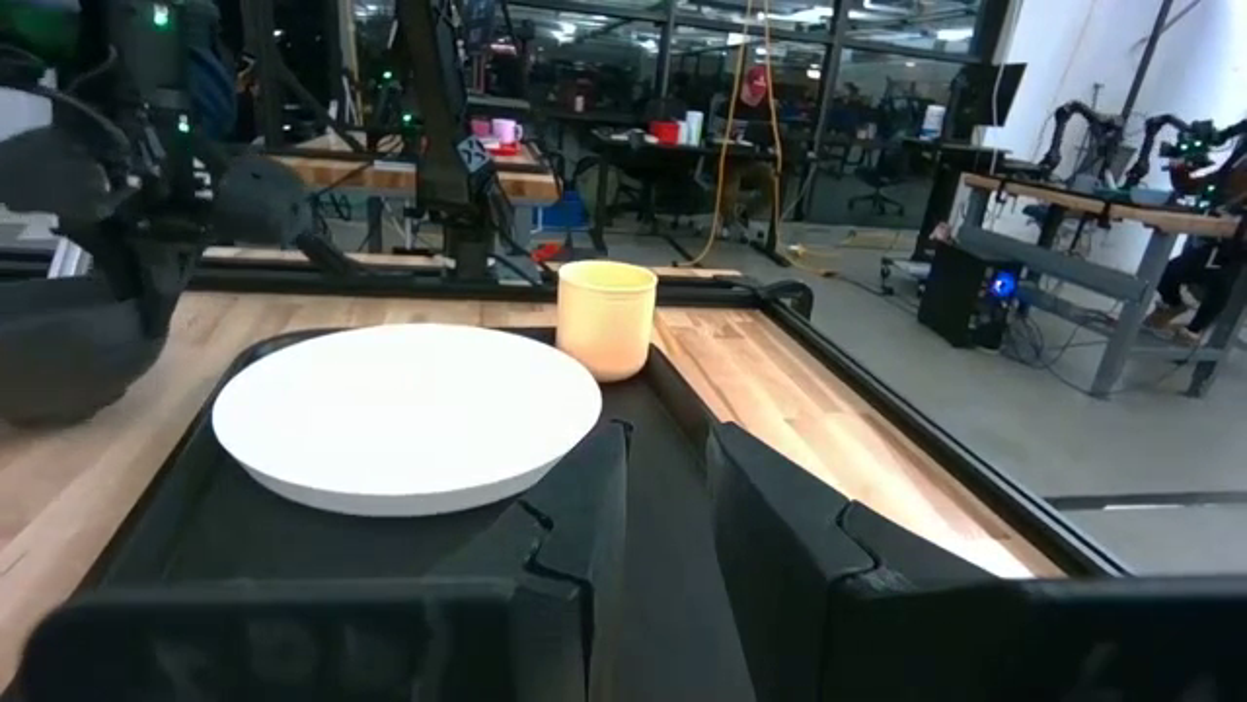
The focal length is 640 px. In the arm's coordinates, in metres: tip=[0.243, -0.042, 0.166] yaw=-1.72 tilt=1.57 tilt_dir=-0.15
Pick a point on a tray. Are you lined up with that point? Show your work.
Tray: pixel (209, 529)
Where the gripper would land if lowered vertically: below the picture
Error right in the picture ≈ -0.220 m
Error up in the picture ≈ 0.188 m
Picture right, in the arm's axes = (cos(yaw), sin(yaw)) = (cos(-1.72), sin(-1.72)) = (-0.149, -0.989)
Picture up, in the arm's axes = (-sin(yaw), cos(yaw)) = (0.989, -0.149)
Move = error right × picture right + error up × picture up = -0.220 × (-0.149, -0.989) + 0.188 × (0.989, -0.149) = (0.219, 0.190) m
New position = tip + move = (0.243, -0.042) + (0.219, 0.190) = (0.462, 0.148) m
Length of the move = √(0.219² + 0.190²) = 0.290 m
Lined up (within 0.02 m)? 0.290 ≥ 0.02, so no
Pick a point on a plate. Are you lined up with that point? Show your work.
Plate: pixel (396, 420)
Where the gripper would land if lowered vertically: below the picture
Error right in the picture ≈ -0.160 m
Error up in the picture ≈ 0.311 m
Picture right, in the arm's axes = (cos(yaw), sin(yaw)) = (cos(-1.72), sin(-1.72)) = (-0.149, -0.989)
Picture up, in the arm's axes = (-sin(yaw), cos(yaw)) = (0.989, -0.149)
Move = error right × picture right + error up × picture up = -0.160 × (-0.149, -0.989) + 0.311 × (0.989, -0.149) = (0.331, 0.112) m
New position = tip + move = (0.243, -0.042) + (0.331, 0.112) = (0.574, 0.070) m
Length of the move = √(0.331² + 0.112²) = 0.349 m
Lined up (within 0.02 m)? 0.349 ≥ 0.02, so no
